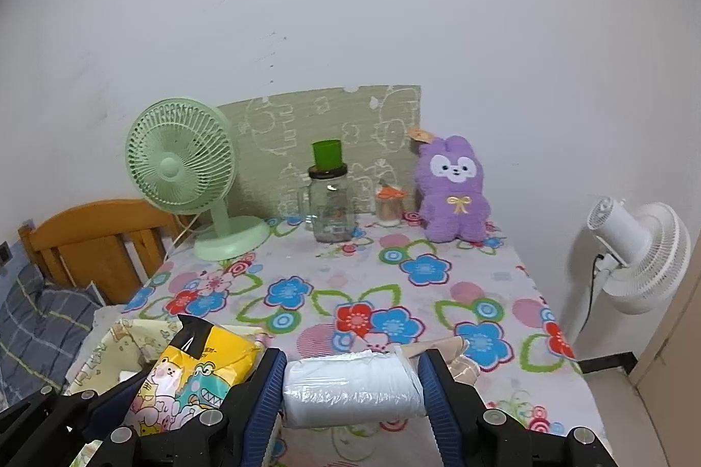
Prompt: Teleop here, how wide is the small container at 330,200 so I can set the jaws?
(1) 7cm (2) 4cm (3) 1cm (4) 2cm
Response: 1

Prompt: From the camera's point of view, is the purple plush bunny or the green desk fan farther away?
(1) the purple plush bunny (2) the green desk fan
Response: 1

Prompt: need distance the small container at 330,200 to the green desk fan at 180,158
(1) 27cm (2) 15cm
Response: 1

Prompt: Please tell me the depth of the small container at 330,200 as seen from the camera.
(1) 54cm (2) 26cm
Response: 1

